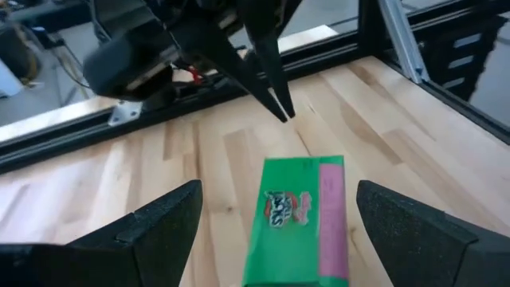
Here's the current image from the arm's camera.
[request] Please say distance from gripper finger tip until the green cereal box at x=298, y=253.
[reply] 1.0 in
